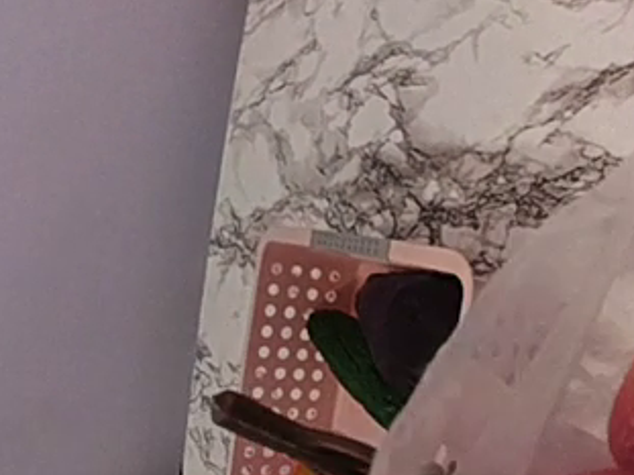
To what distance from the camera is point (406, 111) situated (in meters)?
0.51

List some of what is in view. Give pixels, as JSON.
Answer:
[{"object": "pale zipper strip", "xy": [504, 384]}]

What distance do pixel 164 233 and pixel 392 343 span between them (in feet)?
1.61

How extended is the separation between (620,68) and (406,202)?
0.19 metres

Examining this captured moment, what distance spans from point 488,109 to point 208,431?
45.2cm

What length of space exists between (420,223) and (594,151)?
145 millimetres

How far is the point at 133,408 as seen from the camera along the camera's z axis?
31.39 inches

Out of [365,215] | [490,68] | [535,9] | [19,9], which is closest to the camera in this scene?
[535,9]

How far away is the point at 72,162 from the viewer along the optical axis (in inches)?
29.77

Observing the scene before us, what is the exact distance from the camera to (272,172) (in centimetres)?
66.4

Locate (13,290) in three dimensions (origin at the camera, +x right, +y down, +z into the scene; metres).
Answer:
(-0.333, 0.052, 0.721)

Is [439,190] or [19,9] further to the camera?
[19,9]

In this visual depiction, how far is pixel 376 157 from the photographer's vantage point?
1.737 ft

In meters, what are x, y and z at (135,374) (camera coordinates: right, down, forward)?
(-0.214, 0.158, 0.798)

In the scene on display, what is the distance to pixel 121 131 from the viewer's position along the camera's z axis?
78.6cm

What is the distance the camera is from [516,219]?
0.40 meters

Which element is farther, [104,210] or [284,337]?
[104,210]

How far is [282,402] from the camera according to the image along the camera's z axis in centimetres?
49.9
